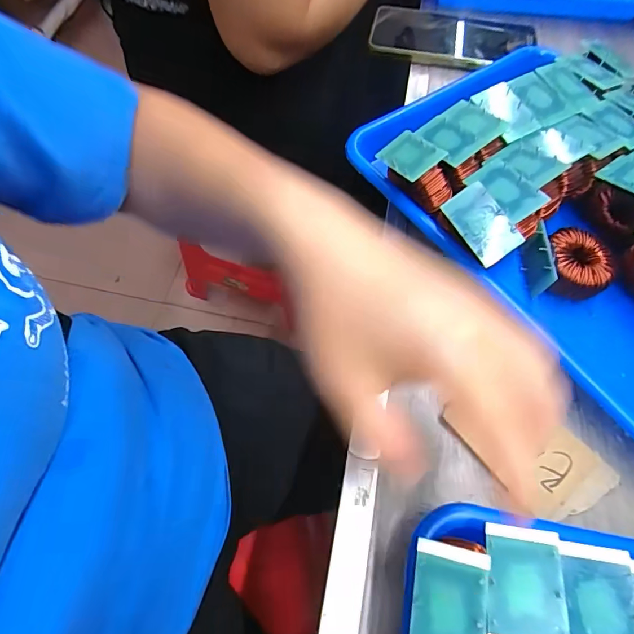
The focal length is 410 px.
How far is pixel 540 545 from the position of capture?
0.609ft

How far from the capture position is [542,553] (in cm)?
18.4

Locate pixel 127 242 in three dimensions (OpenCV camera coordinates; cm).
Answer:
(-31.4, -12.3, 68.7)

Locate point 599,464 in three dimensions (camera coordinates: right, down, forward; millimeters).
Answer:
(170, 89, 250)

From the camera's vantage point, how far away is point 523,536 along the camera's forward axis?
0.624 feet

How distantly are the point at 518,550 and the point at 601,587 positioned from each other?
3.4 cm

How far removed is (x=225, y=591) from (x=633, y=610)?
1.084 feet

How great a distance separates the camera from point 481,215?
26.5 centimetres

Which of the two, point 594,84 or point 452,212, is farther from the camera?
point 594,84

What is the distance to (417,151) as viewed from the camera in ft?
0.958

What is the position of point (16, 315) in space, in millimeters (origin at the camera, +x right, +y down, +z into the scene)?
(-125, -1, 173)

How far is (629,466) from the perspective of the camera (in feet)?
0.821

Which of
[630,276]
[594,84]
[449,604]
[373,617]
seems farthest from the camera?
[594,84]

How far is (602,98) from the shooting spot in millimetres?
318

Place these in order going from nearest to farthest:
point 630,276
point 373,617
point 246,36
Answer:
1. point 373,617
2. point 630,276
3. point 246,36

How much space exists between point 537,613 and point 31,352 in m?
0.236

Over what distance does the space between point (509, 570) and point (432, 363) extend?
11.4 cm

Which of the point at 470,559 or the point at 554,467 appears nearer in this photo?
the point at 470,559

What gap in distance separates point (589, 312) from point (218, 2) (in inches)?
18.43

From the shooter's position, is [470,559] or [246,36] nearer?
[470,559]

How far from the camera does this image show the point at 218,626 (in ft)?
1.215

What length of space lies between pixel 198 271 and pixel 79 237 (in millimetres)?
312

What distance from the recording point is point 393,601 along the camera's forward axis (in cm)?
22.5
